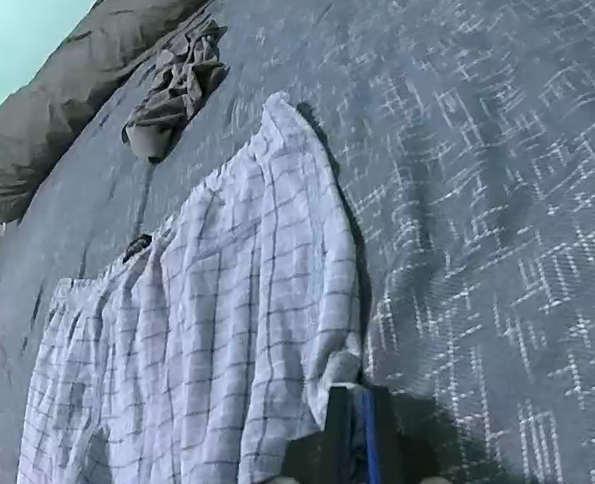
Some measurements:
Query: In this picture, how far from the camera is the crumpled grey garment at (181, 92)? In cm, please. Answer in a sentence.
Result: The depth is 44.4 cm.
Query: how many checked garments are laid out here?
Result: there's just one checked garment.
Query: i need the depth for the spot at (98, 70)
In cm, please. Tell me briefly.
Result: Estimated at 85.3 cm.
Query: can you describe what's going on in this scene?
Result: a pale checked garment with a gathered waistband is spread on a grey-blue patterned fabric surface, and the gripper is down at its edge. a small crumpled dark cloth lies further back, and a long brownish-grey fabric shape runs along the upper left.
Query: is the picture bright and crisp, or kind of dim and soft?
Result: it's fairly dim and soft, with a cool bluish tint.
